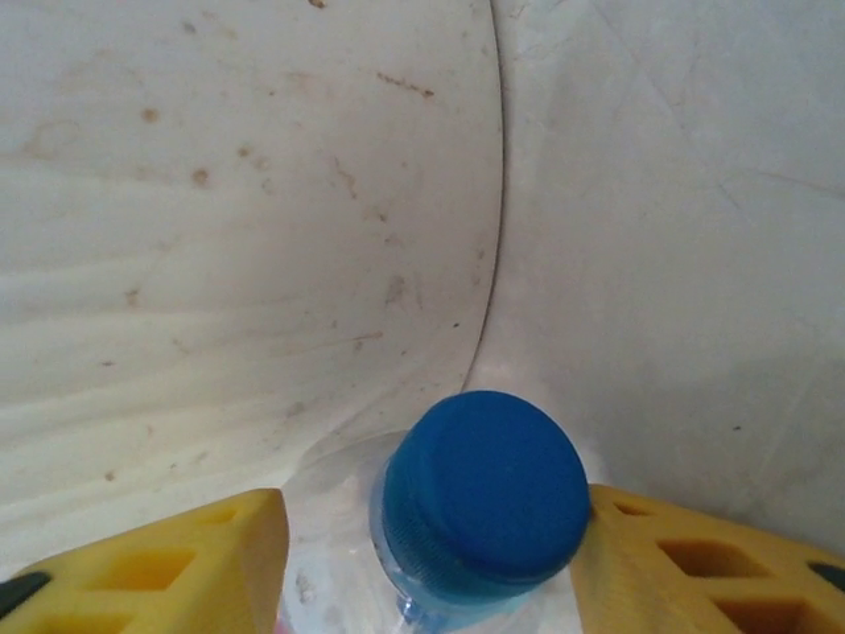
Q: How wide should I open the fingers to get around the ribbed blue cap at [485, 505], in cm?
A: Somewhere near 2.8 cm.
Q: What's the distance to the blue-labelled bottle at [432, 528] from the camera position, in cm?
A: The depth is 6.9 cm.
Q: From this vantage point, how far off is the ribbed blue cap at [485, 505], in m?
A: 0.071 m or so.
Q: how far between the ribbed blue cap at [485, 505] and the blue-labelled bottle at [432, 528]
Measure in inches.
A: Best guess: 0.3 in.
